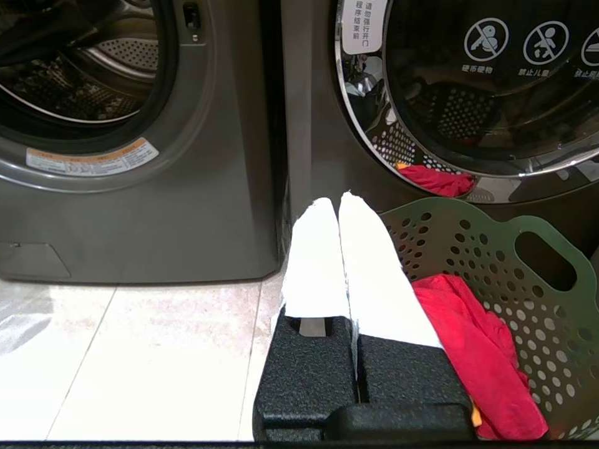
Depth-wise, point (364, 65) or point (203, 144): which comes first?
Point (364, 65)
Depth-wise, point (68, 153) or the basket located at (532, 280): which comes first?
The basket located at (532, 280)
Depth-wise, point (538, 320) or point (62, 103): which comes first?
Point (538, 320)
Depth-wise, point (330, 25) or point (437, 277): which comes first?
Point (330, 25)
